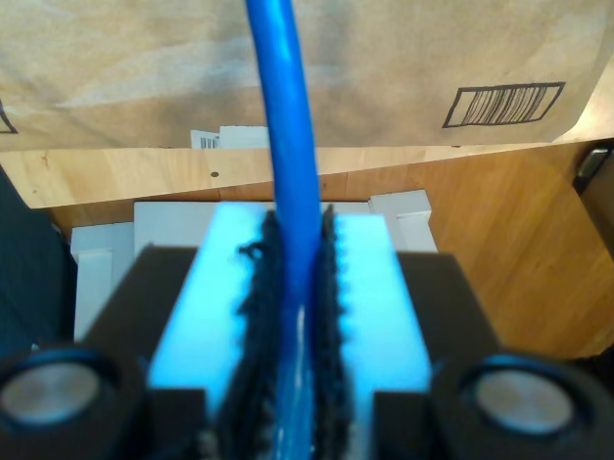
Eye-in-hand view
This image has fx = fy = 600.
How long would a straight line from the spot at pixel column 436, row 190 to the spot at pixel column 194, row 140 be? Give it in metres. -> 1.86
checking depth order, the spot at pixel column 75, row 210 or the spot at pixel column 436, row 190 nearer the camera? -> spot at pixel column 75, row 210
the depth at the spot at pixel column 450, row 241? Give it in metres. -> 2.49
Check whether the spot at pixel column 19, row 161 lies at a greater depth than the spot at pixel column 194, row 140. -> Yes.
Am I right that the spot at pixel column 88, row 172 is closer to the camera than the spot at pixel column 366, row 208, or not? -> Yes.
